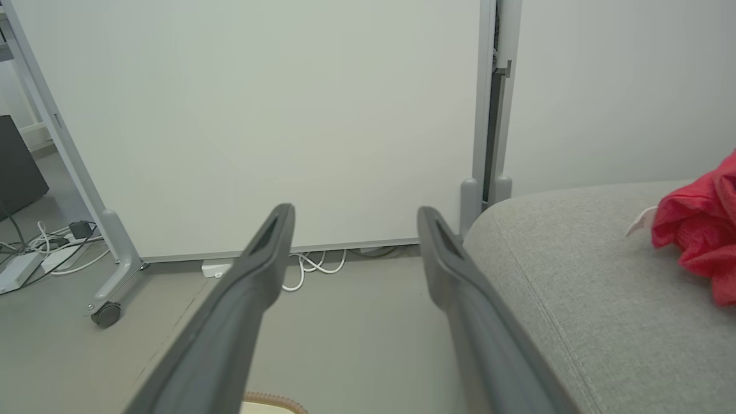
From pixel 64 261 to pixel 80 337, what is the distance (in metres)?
0.45

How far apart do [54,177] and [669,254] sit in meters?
2.95

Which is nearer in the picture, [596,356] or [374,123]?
[596,356]

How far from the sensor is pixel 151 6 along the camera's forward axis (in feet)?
1.89

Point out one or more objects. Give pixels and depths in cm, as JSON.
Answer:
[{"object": "seat", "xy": [590, 277], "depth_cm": 29.4}]

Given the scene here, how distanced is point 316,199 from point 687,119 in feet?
2.87

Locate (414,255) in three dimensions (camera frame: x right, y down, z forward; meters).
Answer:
(0.131, 0.138, 0.899)

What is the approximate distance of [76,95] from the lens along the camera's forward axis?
65.9 centimetres

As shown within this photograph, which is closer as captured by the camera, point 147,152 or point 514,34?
point 514,34

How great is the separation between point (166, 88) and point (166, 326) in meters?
0.57

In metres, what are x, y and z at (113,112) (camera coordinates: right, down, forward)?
(-0.586, -0.217, 0.679)

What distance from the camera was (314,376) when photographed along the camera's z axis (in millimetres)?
611

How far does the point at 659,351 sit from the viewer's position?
0.22 metres

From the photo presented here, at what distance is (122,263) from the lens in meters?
0.85

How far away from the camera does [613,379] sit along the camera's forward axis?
21.9cm

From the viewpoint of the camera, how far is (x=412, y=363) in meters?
0.62

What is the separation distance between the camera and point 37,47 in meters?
0.61

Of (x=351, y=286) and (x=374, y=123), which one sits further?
(x=351, y=286)
